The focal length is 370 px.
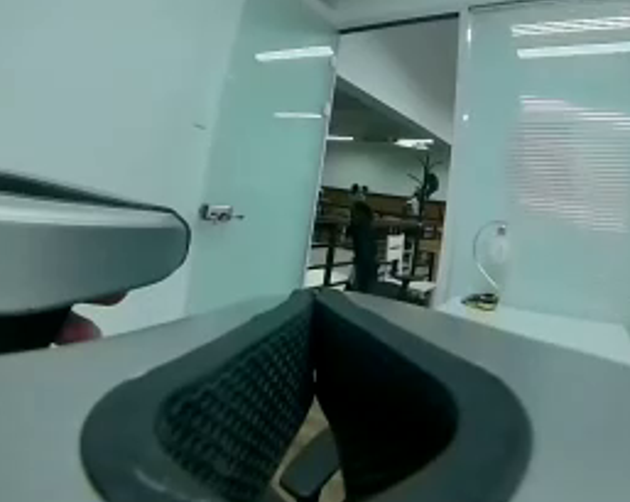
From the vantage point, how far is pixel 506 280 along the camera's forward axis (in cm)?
176.3

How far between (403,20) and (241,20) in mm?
1033

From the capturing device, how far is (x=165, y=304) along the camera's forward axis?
181.5 cm

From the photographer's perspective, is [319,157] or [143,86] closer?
[143,86]

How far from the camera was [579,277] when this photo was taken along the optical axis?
1.550m

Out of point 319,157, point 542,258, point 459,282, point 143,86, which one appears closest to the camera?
point 143,86

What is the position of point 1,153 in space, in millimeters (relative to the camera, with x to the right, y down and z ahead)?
(-1142, -259, 1091)

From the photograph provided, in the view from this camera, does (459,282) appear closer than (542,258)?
No

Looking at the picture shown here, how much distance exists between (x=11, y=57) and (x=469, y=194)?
6.962 ft

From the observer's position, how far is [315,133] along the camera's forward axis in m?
2.295

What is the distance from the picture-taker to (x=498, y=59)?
1.641 metres

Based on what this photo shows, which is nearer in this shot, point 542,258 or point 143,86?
point 143,86

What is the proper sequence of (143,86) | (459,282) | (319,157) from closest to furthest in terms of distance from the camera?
(143,86) < (459,282) < (319,157)

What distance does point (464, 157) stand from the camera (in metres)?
1.833

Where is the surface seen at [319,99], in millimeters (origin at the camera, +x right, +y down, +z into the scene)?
(33, -965, 2254)

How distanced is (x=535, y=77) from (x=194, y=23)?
1724 mm

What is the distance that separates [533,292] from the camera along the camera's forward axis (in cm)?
168.7

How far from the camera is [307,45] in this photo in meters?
2.030

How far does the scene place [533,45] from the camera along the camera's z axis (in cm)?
151.5

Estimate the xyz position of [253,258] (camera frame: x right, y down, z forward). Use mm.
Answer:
(-348, 49, 2181)

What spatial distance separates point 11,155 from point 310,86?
5.479ft

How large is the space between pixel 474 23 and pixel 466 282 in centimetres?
141.0

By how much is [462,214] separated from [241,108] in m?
1.278
